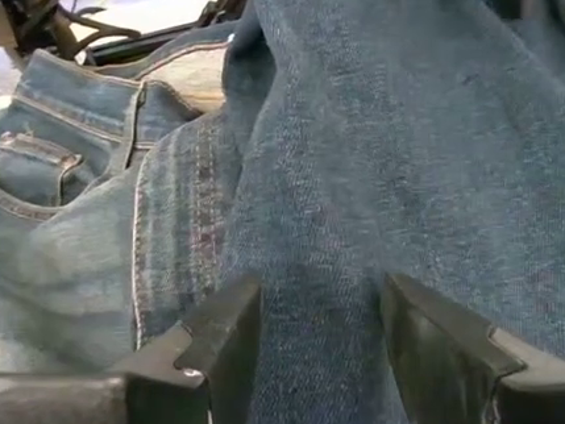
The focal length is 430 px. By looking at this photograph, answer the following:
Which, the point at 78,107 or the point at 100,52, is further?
the point at 100,52

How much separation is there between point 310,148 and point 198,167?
0.060 metres

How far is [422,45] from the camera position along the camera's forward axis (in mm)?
148

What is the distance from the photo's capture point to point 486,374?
6.1cm

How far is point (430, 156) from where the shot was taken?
0.130 metres

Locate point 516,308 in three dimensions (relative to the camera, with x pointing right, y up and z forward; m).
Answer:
(0.064, -0.026, 0.115)

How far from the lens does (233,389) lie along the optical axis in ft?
0.209

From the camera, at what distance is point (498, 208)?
127 millimetres

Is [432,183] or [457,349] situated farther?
[432,183]

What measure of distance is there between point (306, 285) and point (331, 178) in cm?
3.1

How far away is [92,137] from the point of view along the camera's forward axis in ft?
0.859

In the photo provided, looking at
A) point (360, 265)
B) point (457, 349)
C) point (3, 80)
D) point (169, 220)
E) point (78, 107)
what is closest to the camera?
point (457, 349)

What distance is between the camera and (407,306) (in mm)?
90

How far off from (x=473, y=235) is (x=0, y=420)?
0.384 feet

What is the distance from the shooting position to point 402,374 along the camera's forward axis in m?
0.098

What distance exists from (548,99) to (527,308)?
0.232ft

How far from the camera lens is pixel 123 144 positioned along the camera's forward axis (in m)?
0.239

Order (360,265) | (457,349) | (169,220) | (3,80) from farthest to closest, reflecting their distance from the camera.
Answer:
(3,80), (169,220), (360,265), (457,349)

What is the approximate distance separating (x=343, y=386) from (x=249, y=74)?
116 millimetres

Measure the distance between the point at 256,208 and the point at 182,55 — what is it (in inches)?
7.51

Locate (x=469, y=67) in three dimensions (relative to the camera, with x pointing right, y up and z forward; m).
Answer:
(0.065, 0.050, 0.148)

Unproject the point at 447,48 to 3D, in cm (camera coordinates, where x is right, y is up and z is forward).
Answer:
(5.8, 5.8, 15.1)

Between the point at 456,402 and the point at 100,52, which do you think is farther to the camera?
the point at 100,52
